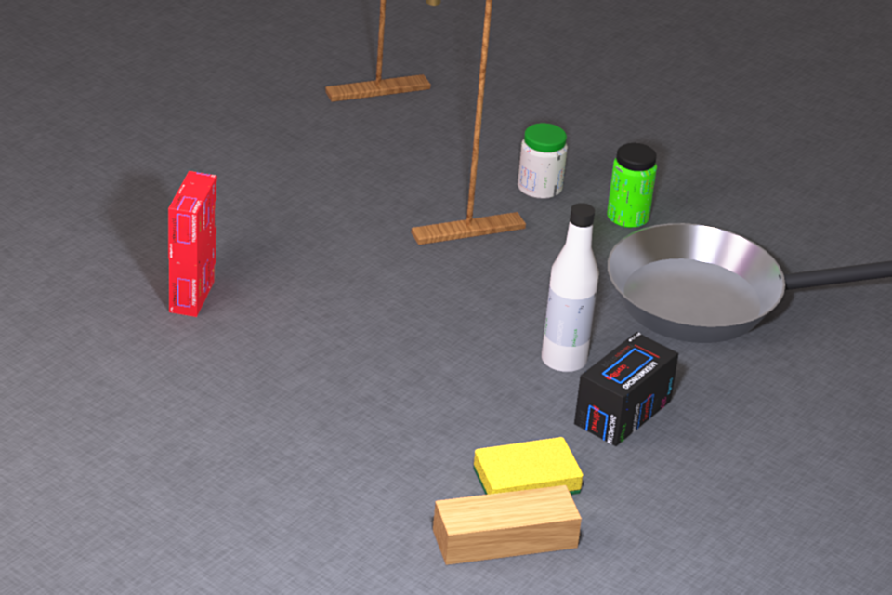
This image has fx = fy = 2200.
Need the closer of point (82, 80) and the block at (506, 524) to the camera. Return JSON.
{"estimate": "block at (506, 524)"}
Is point (529, 561) nearer than 5 metres to the camera or not? Return JSON.
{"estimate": true}
Give an estimate of the distance between the box at (192, 244) and point (308, 531). (Unit: m) Return JSON.
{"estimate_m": 0.45}
